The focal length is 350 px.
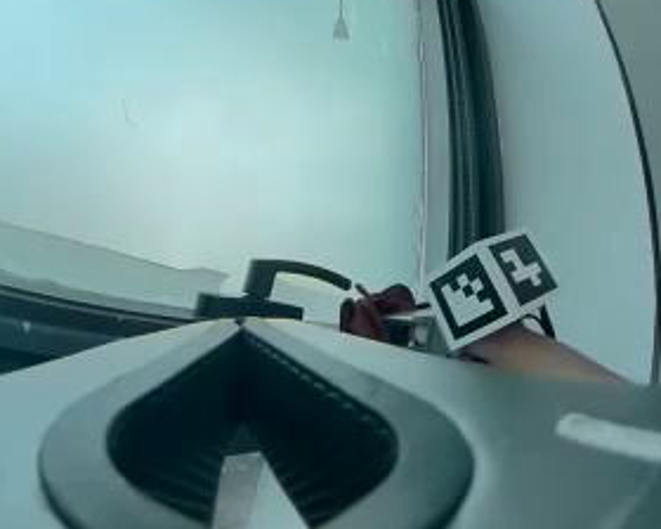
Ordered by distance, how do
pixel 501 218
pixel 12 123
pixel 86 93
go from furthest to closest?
pixel 501 218
pixel 86 93
pixel 12 123

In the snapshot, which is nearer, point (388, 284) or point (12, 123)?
point (12, 123)

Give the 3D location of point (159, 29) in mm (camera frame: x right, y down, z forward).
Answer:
(-159, -222, 264)

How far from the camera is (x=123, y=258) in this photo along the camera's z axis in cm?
26.9

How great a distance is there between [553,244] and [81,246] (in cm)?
68.4

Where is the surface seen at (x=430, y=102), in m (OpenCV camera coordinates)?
(0.211, -0.305, 0.671)

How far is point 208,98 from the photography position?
0.316 m

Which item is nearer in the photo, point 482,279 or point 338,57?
point 482,279

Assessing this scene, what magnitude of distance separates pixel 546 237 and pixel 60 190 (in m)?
0.704

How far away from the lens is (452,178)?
25.22 inches

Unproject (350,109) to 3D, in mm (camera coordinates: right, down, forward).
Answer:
(37, -219, 493)

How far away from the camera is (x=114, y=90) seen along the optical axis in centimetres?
24.2

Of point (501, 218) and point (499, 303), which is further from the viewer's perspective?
point (501, 218)

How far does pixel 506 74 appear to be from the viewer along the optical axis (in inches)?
26.09

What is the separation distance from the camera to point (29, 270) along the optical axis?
213 millimetres

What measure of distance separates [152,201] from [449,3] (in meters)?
0.764

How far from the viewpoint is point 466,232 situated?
62.3 cm

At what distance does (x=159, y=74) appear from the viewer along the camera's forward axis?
272mm

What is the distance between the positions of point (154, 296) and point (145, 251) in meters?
0.040

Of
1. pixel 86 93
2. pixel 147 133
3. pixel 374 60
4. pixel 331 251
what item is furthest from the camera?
pixel 374 60

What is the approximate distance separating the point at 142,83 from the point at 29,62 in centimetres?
10.4

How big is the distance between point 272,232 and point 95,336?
22.7cm

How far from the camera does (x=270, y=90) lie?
37.6 cm
